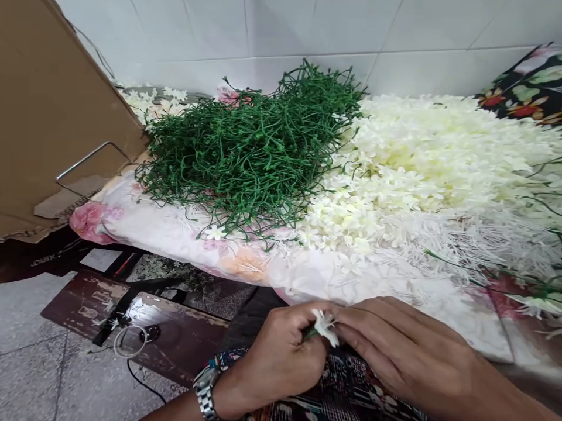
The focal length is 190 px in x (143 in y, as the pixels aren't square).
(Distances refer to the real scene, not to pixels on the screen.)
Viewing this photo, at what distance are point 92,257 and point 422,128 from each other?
5.550ft

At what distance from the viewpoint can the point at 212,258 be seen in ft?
0.816

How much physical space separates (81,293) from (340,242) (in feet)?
2.401

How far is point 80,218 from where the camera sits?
0.876 ft

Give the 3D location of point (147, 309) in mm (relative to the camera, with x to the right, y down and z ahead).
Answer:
(-348, 347, 427)

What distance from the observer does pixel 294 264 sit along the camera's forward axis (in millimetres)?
249

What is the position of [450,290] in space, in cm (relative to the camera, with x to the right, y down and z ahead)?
(18.3, 11.8, 24.7)

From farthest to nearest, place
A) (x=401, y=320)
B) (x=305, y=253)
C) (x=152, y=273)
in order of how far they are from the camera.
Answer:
(x=152, y=273) > (x=305, y=253) > (x=401, y=320)

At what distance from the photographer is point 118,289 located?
1.495 ft

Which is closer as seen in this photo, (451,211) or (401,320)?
(401,320)

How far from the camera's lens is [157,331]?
0.404 m

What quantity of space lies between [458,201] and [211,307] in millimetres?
1086

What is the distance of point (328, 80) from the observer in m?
0.339

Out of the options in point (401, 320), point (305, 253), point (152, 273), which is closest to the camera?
point (401, 320)

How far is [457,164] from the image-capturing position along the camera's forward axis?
280 mm

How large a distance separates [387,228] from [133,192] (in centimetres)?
42.3

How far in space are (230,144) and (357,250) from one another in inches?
10.40

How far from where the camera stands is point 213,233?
26.5 cm

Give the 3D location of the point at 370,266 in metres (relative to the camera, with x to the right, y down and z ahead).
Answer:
(0.107, 0.093, 0.256)

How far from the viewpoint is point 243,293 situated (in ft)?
3.058

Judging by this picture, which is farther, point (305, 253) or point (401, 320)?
point (305, 253)

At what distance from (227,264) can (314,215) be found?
5.88 inches
